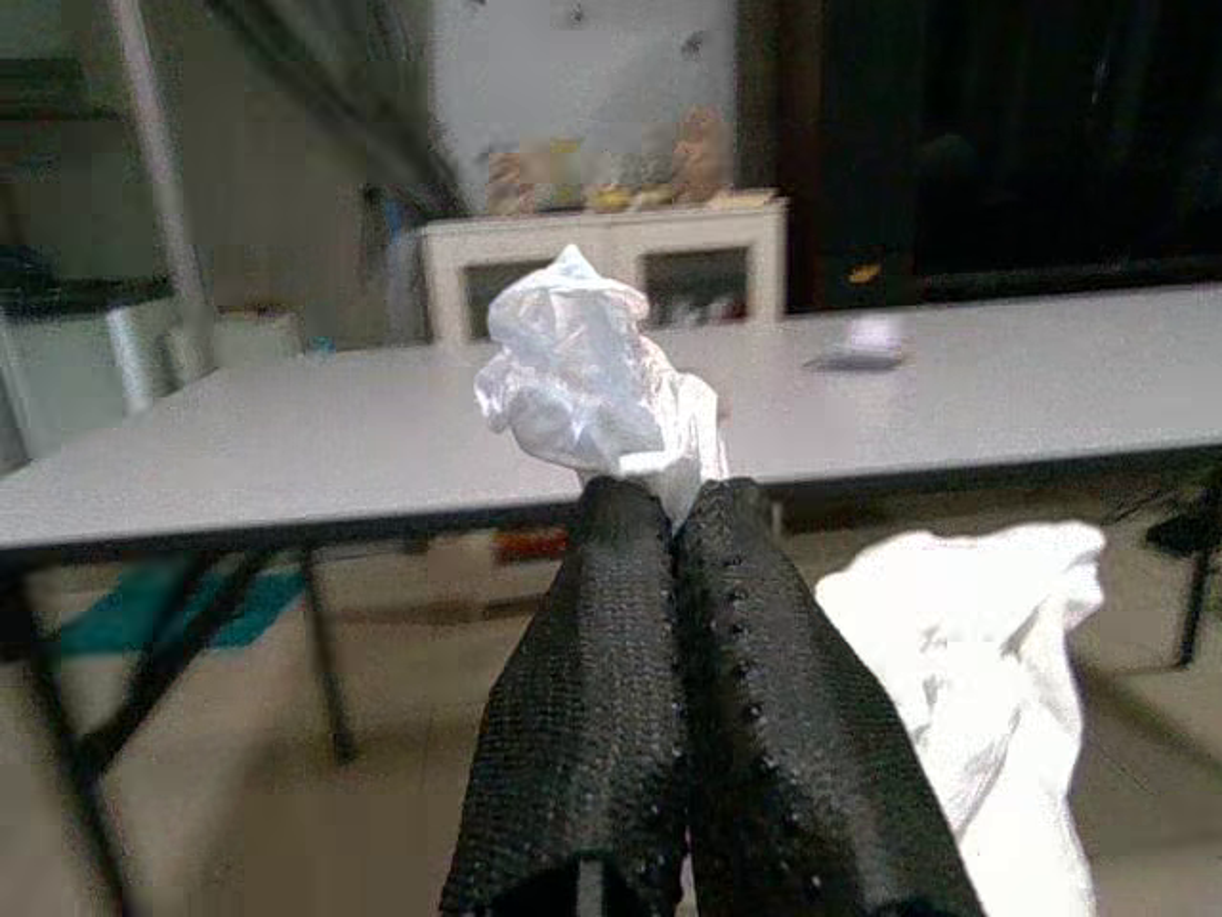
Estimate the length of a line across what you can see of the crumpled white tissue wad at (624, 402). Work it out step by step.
Actual size ≈ 4.0 cm
Edge pixels: (491, 306), (726, 476)
Apparent size = sqrt((726 - 491)^2 + (476 - 306)^2) = 290 px
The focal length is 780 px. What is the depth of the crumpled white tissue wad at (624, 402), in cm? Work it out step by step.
Distance from the camera = focal length * actual size / apparent size = 780 * 4.0 / 290 = 10.8 cm
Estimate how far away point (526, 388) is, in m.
0.10
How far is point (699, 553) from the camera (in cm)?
8.0
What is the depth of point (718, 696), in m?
0.06
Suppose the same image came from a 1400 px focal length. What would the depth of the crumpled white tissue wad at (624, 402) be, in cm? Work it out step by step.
Distance from the camera = focal length * actual size / apparent size = 1400 * 4.0 / 290 = 19.3 cm
